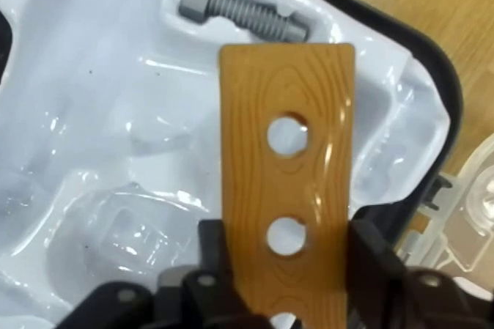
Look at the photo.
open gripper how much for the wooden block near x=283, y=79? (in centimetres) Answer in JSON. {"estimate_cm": 3.7}
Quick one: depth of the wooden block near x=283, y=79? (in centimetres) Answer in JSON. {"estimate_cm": 15.6}
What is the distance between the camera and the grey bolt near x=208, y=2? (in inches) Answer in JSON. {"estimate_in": 8.7}
